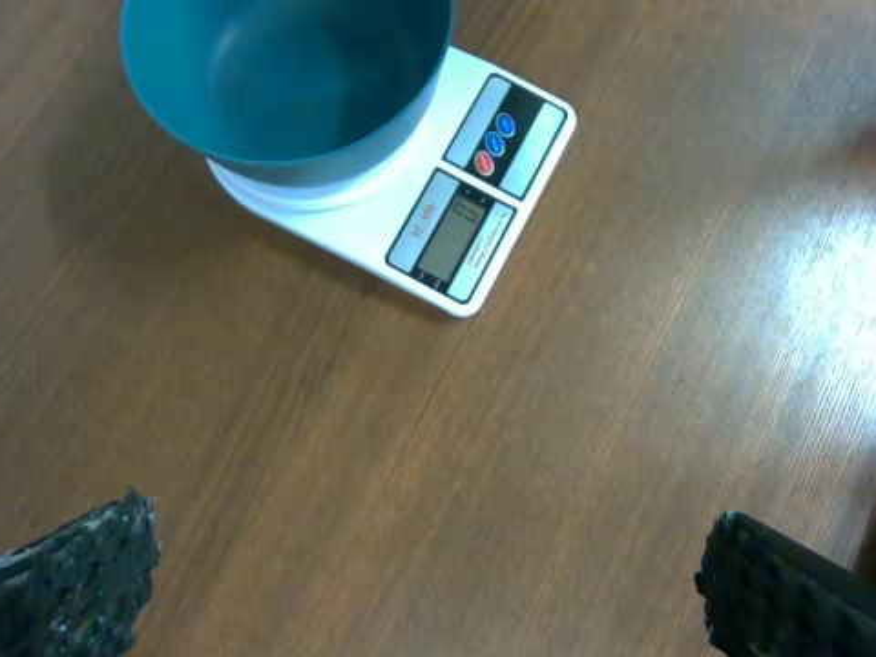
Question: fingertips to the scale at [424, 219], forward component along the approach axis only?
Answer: Roughly 27.6 cm

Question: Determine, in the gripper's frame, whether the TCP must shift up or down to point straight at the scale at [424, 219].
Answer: Down

